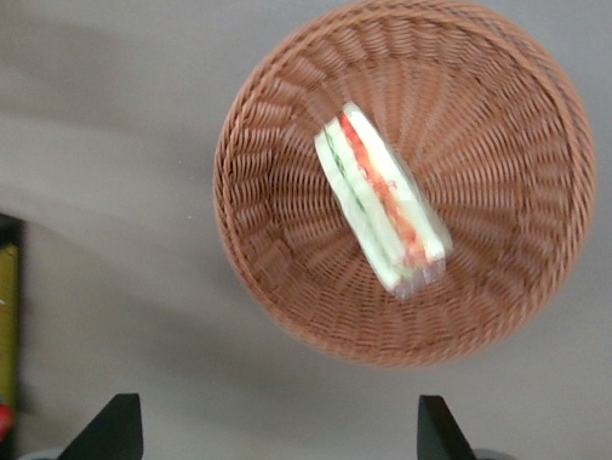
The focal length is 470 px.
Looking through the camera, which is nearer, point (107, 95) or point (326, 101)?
point (326, 101)

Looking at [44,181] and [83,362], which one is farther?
[83,362]

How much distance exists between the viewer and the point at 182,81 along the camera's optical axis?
422mm

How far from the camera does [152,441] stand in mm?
538

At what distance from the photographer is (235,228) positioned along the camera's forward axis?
400 millimetres

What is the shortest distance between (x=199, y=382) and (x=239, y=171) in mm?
250

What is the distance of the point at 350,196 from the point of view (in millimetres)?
342

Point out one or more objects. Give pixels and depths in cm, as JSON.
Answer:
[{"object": "sandwich", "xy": [382, 200], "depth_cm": 32.3}, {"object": "basket", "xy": [509, 136], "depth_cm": 37.8}]

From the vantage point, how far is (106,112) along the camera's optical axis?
440 millimetres

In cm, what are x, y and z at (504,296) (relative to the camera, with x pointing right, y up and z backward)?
(16.6, -5.6, -38.6)

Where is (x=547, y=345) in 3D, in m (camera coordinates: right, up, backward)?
(0.230, -0.110, -0.435)

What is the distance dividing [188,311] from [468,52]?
350 mm

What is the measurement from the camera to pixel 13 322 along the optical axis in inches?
19.79

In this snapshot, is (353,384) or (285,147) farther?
(353,384)

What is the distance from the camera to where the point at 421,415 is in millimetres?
137

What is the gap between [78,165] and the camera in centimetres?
45.8

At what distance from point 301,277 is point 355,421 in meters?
0.178

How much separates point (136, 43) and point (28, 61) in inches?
4.18
